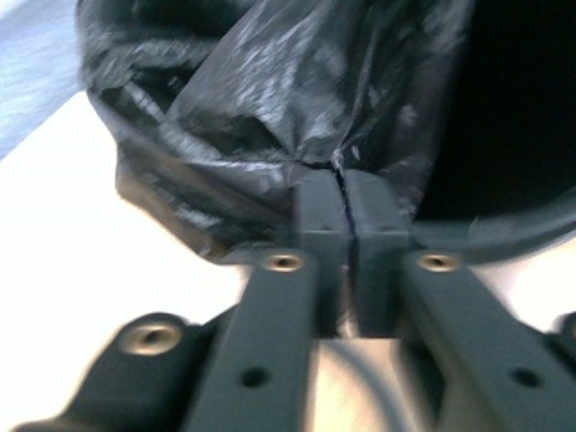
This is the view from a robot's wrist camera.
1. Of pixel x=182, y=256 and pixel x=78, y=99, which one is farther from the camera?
pixel x=78, y=99
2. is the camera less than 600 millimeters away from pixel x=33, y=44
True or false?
false
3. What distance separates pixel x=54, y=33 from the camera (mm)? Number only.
1412
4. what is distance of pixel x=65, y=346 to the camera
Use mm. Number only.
357
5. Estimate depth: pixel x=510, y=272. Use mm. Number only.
385
